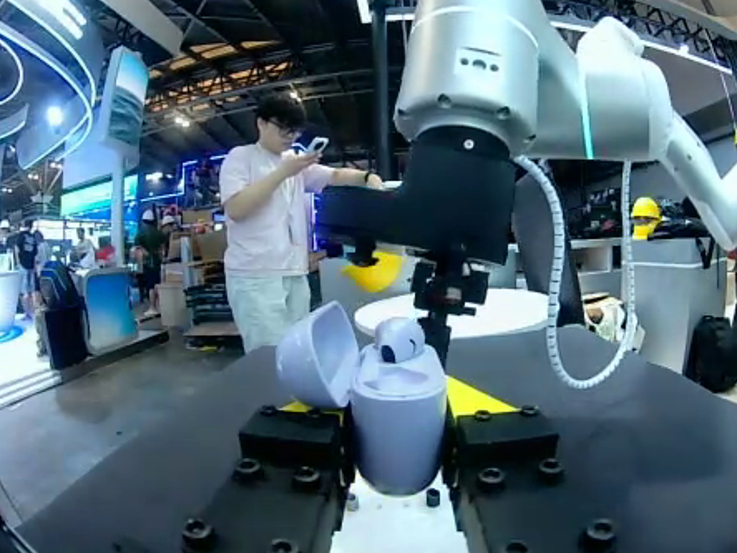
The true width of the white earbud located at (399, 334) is 0.014 metres.
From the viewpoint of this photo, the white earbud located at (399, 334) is 0.098 metres away.
